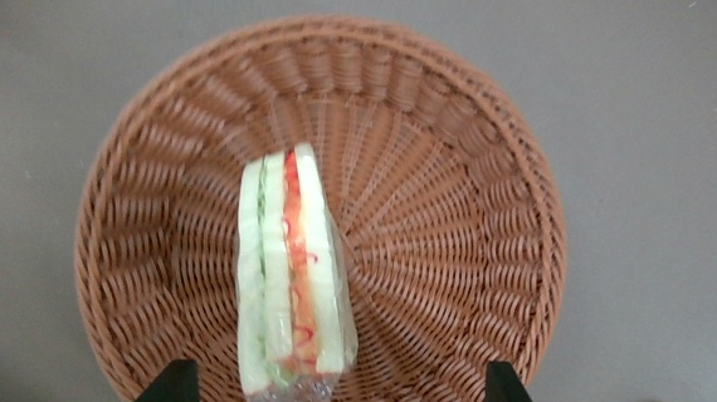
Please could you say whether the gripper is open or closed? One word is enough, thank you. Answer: Open
What is the fingertip distance to the sandwich at pixel (292, 282) in mm? Answer: 74 millimetres
Is the robot's tool lined up with the basket at pixel (453, 245), allowing 40 millimetres of error? Answer: no
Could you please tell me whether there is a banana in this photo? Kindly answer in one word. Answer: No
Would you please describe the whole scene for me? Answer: A round, brown woven basket sits on a plain grey surface, seen from above. Inside it, left of the centre, is a wrapped sandwich with white bread and layers of red and green filling. Two dark gripper fingertips are visible at the bottom edge of the photo.
How much farther forward along the gripper's axis is the basket at pixel (453, 245) than the fingertips in mm? Answer: 174 millimetres
